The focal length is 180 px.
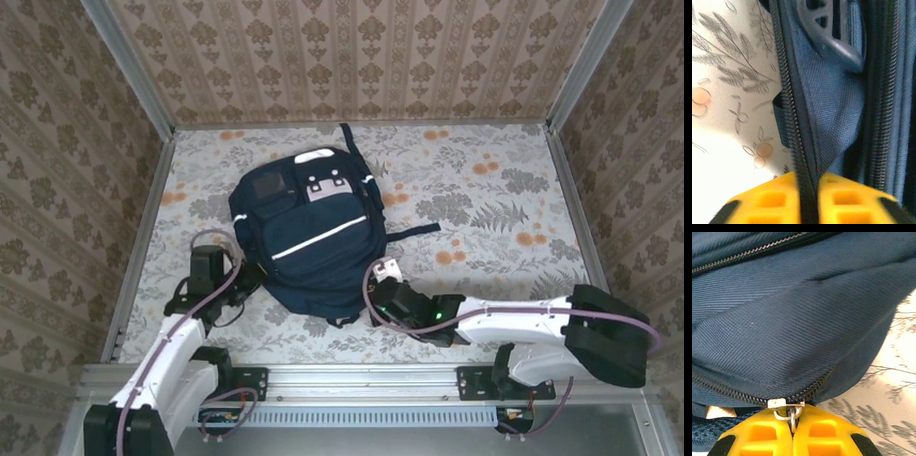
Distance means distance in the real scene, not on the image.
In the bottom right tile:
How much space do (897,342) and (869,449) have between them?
0.12 m

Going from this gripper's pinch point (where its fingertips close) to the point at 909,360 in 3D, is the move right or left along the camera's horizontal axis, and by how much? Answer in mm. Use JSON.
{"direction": "right", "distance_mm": 91}

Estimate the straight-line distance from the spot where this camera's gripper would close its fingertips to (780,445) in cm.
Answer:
3.7

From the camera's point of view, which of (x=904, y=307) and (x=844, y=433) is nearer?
(x=844, y=433)

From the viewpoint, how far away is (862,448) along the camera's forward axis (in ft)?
0.18

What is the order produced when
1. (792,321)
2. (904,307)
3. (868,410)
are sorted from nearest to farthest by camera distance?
(792,321) < (868,410) < (904,307)

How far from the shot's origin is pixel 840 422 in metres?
0.07

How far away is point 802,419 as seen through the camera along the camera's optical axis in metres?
0.07

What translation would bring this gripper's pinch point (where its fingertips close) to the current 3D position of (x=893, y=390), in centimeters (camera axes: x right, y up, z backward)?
(7.6, -0.1, -5.4)

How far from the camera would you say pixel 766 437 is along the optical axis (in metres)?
0.07

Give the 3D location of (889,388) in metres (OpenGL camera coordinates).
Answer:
(0.068, -0.035, -0.148)

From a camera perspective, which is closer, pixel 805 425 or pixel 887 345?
pixel 805 425

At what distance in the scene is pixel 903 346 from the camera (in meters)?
0.16

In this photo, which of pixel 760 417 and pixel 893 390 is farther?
pixel 893 390

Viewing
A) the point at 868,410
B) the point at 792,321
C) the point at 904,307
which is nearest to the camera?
the point at 792,321

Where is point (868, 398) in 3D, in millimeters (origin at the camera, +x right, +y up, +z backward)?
(50, -43, -147)

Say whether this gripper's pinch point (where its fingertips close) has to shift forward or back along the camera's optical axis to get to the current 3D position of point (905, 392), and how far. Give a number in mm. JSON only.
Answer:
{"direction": "forward", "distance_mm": 52}

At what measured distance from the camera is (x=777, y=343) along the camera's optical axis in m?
0.08

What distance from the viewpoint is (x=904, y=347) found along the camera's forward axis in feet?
0.52

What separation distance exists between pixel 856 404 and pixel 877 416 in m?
0.02

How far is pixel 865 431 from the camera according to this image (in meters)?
0.14

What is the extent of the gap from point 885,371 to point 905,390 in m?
0.02

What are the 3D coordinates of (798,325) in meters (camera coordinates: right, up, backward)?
(-0.003, 0.008, -0.077)

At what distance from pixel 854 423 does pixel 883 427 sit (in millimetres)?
21

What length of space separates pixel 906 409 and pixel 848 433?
100mm

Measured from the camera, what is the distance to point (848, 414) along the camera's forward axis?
145mm
